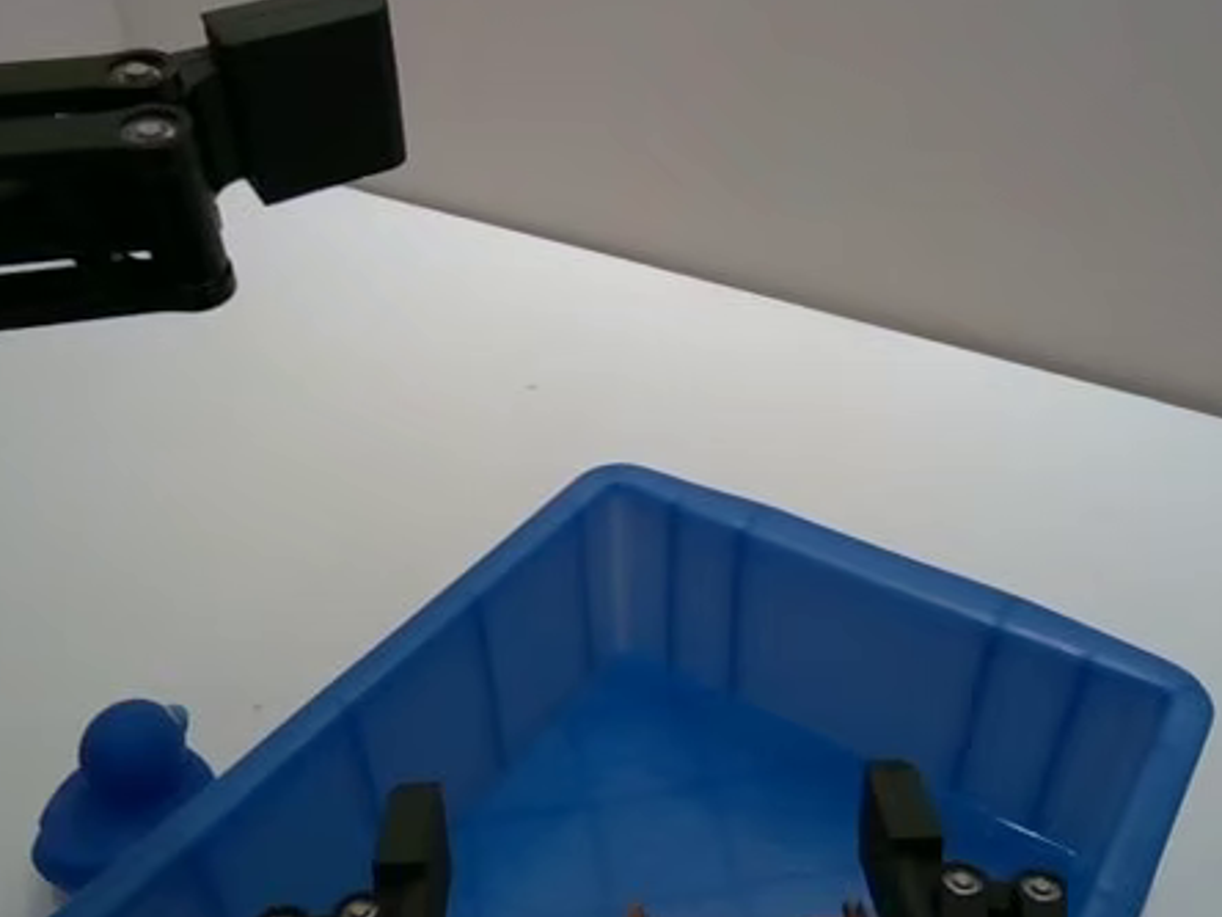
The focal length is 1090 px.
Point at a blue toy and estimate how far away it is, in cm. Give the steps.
Pixel: (136, 775)
Opposite edges: (33, 847), (188, 719)
Size in pixels = sqrt((188 - 33)^2 + (847 - 719)^2) = 201 px
Actual size ≈ 5.3 cm
Depth = focal length * actual size / size in pixels = 1090 * 5.3 / 201 = 28.7 cm
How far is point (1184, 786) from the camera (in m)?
0.237
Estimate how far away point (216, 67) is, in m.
0.109
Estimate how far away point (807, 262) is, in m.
0.552
